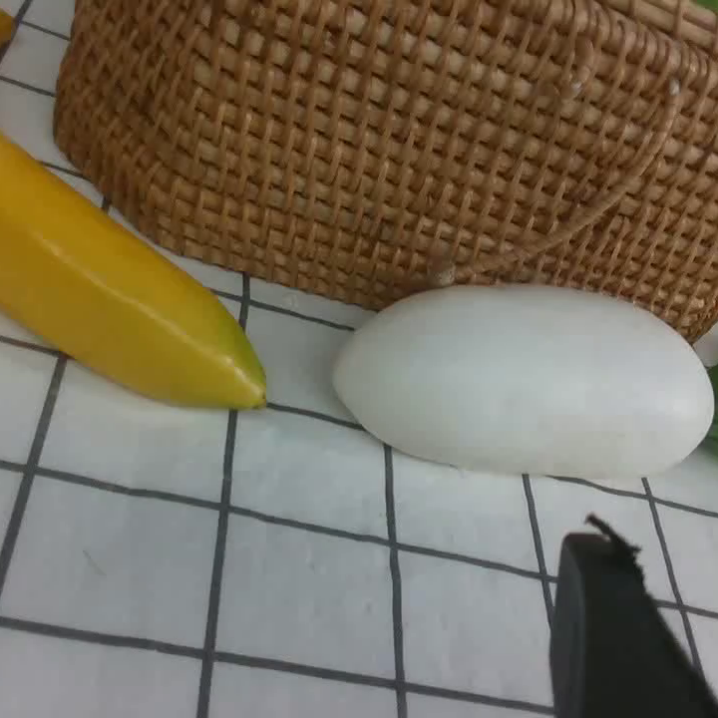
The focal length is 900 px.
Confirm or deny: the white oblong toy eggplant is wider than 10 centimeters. No.
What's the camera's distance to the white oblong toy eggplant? 26.3 centimeters.
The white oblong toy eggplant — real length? 12.0 centimeters.
